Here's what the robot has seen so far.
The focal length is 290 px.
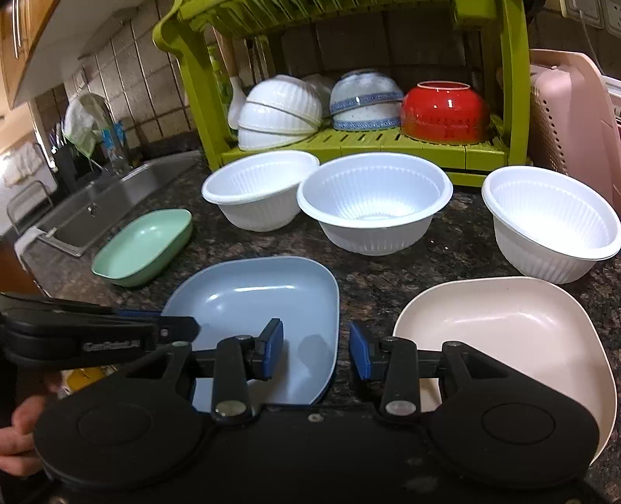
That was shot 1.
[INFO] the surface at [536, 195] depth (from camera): 0.205 metres
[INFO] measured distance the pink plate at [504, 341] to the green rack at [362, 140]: 0.293 metres
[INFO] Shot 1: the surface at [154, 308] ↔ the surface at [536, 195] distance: 0.376 metres
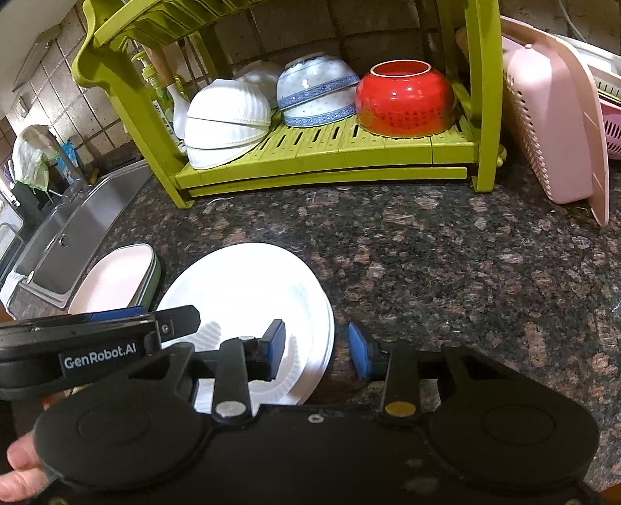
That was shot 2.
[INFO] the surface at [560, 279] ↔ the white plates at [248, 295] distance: 0.265 metres
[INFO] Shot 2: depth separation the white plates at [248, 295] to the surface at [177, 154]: 0.189 metres
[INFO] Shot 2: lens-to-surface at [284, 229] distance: 0.322 metres
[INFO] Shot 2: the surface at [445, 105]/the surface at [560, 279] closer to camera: The surface at [560, 279]
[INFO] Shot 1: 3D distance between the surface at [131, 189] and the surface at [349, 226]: 0.919 metres
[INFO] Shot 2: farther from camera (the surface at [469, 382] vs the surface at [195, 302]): The surface at [195, 302]
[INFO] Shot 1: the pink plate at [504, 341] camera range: 0.153 metres
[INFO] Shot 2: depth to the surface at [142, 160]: 0.674 metres
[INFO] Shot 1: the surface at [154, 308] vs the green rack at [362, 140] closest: The surface at [154, 308]
